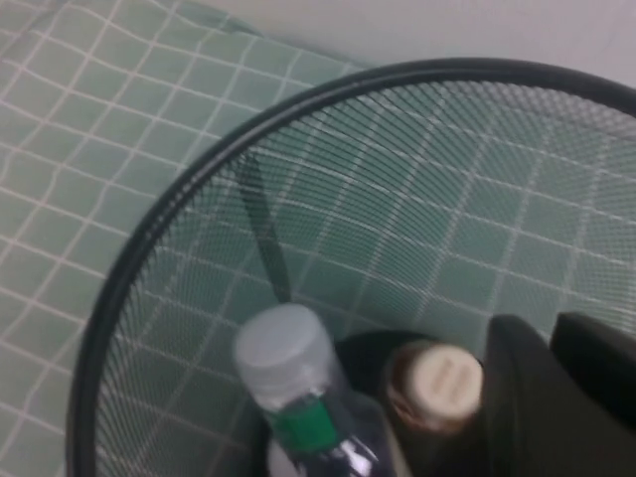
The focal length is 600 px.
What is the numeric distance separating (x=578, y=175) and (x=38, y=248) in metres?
0.430

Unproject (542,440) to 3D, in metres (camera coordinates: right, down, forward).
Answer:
(0.028, 0.023, 0.075)

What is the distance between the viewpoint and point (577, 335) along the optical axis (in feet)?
0.345

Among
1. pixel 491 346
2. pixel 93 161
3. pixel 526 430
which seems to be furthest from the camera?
pixel 93 161

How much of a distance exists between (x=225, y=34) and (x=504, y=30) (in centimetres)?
25.5

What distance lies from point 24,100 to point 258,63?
22.3 centimetres

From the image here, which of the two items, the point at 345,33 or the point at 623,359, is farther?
the point at 345,33

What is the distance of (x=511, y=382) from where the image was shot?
0.091 meters

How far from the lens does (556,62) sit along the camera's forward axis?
43.6 cm

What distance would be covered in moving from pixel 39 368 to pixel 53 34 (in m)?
0.337

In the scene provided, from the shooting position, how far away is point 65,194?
0.513 metres

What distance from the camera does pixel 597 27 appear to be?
405mm

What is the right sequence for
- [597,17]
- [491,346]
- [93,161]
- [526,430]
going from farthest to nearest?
1. [93,161]
2. [597,17]
3. [491,346]
4. [526,430]

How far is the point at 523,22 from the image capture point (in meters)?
0.421

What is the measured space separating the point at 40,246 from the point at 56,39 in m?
0.231

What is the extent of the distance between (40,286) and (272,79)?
0.264 m

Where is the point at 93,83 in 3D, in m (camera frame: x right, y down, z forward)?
(-0.212, -0.160, 0.581)

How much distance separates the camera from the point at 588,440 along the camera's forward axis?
0.075 metres

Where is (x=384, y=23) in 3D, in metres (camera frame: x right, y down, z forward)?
(0.052, -0.174, 0.462)

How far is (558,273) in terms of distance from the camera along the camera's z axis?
47.3 centimetres

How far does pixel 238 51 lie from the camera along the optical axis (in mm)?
555

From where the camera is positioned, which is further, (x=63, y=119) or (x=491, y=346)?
(x=63, y=119)
